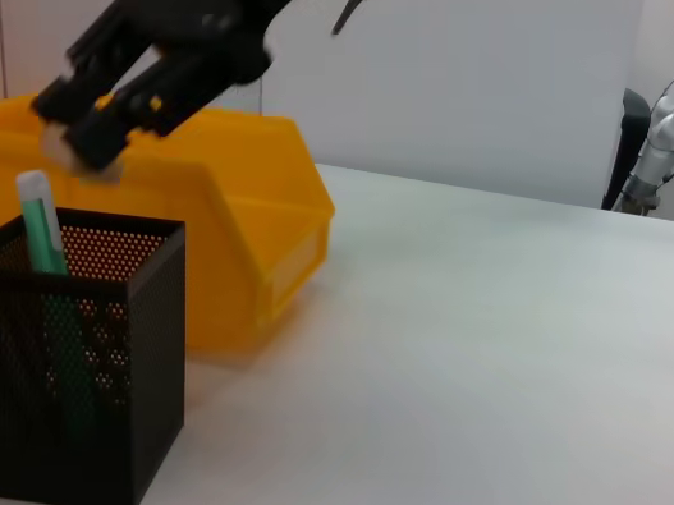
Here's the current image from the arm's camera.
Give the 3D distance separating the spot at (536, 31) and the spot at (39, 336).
65.8 centimetres

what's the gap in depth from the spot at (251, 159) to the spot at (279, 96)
36.4 centimetres

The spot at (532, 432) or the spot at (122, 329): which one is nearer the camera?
The spot at (122, 329)

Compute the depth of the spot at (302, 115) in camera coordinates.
91.7 centimetres

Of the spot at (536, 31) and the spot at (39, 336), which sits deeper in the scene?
The spot at (536, 31)

